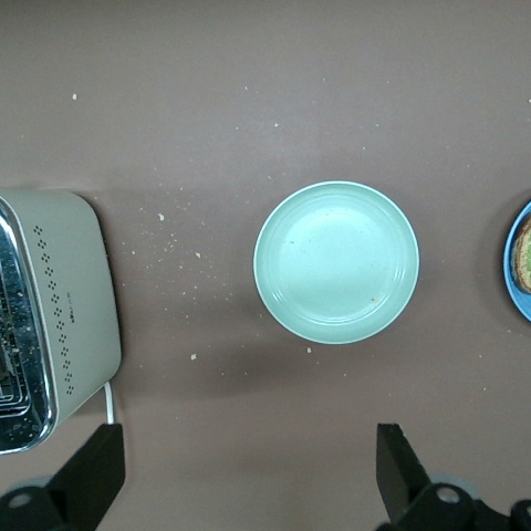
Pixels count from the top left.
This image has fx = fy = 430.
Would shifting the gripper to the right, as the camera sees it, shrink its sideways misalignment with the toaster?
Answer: no
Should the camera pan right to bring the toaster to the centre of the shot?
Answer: no
